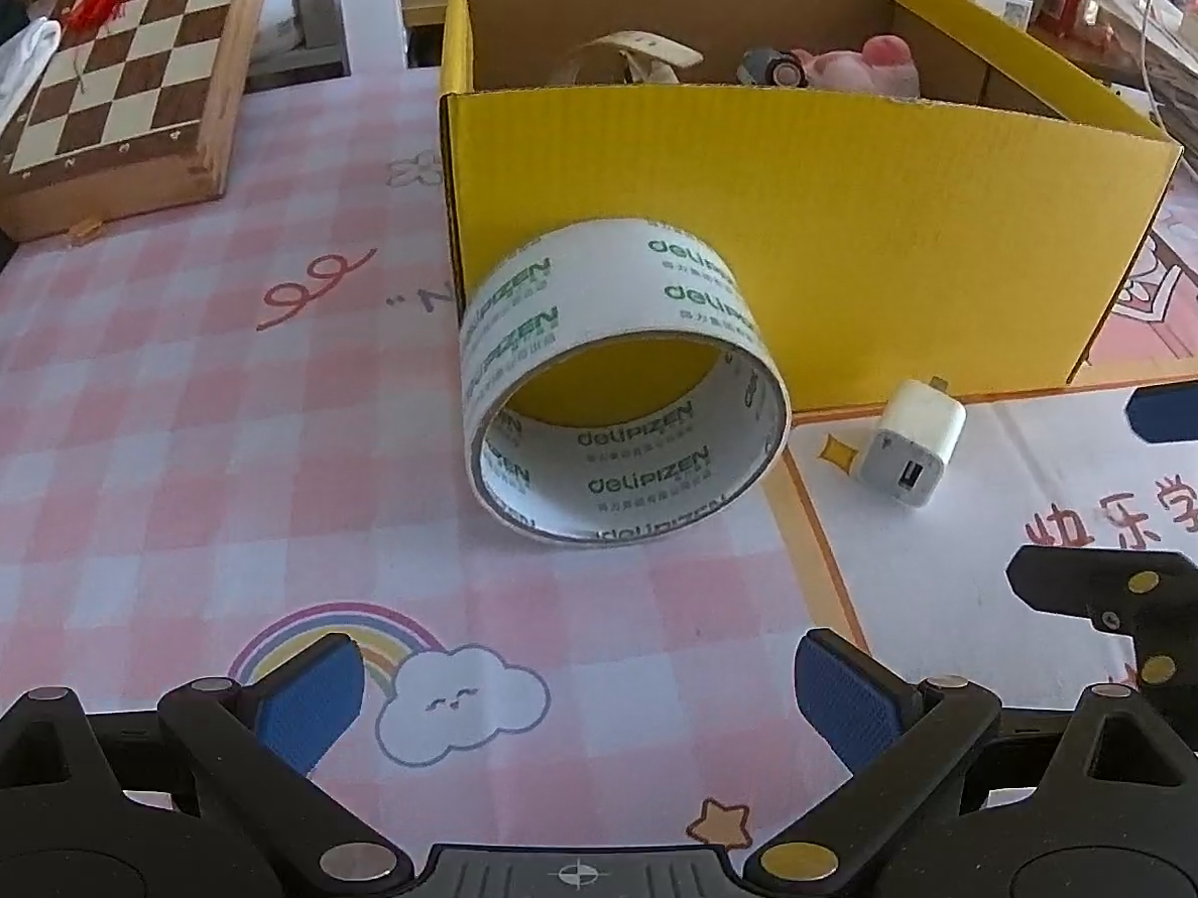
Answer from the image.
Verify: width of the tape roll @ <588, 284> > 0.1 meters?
No.
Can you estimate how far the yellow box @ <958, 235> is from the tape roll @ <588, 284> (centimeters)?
11.8 centimeters.
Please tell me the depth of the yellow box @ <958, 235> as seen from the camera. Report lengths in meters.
0.198 meters.
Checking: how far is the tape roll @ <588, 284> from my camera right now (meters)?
0.167 meters.
